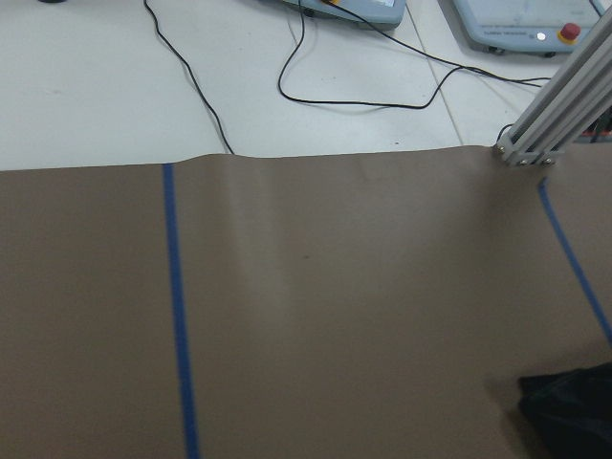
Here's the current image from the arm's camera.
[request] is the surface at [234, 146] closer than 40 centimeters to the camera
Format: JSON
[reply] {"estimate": false}
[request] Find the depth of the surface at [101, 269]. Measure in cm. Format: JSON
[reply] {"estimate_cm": 38.7}
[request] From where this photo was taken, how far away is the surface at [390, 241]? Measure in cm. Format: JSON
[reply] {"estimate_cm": 44.1}
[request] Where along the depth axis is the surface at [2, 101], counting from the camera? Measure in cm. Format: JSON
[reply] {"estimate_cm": 58.0}
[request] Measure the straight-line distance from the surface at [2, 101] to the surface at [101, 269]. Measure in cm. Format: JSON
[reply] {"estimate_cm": 35.6}
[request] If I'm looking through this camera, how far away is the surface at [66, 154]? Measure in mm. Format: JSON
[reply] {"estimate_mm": 557}
